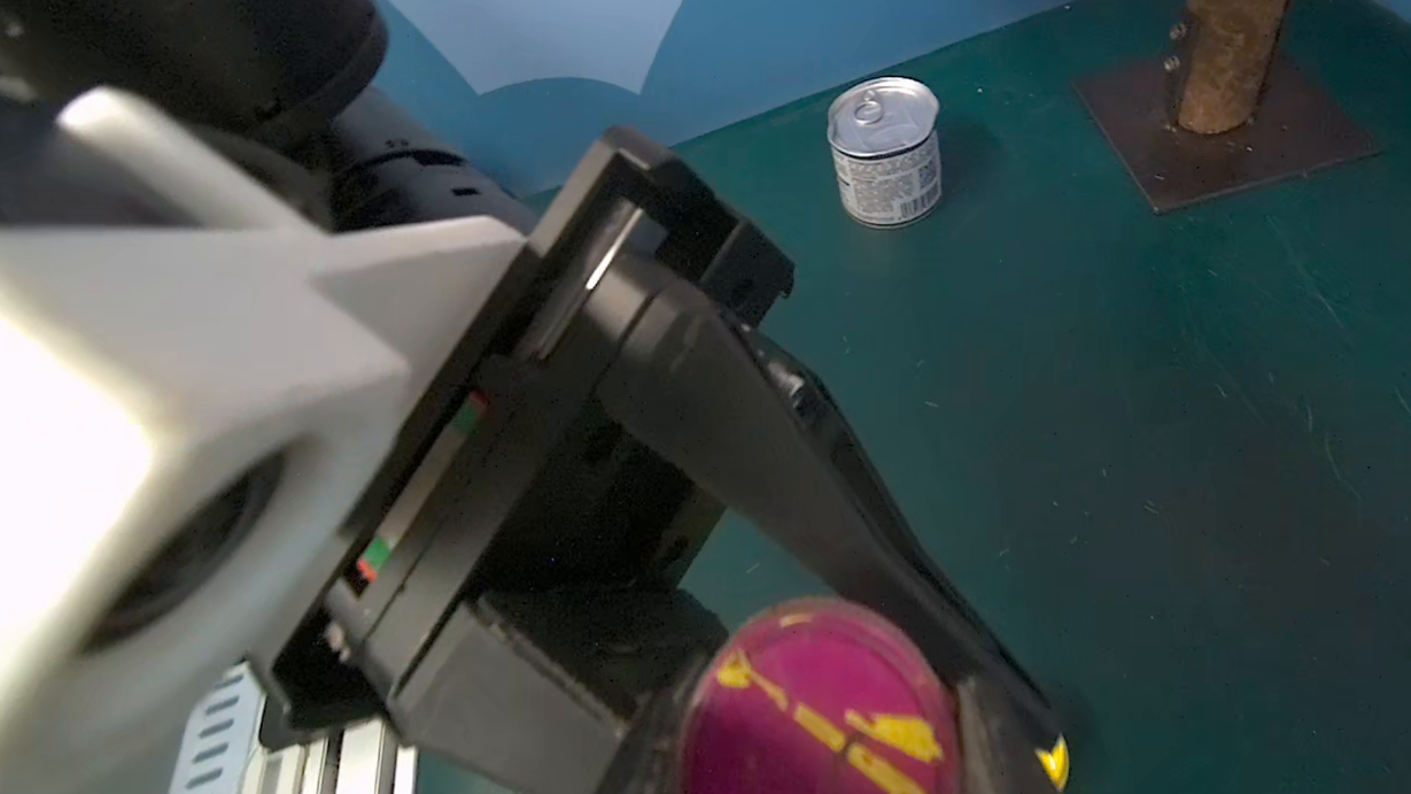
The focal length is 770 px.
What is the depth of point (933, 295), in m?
0.49
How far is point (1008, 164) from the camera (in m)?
0.55
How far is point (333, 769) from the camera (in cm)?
38.5
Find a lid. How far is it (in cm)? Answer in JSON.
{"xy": [883, 120], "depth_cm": 51.8}
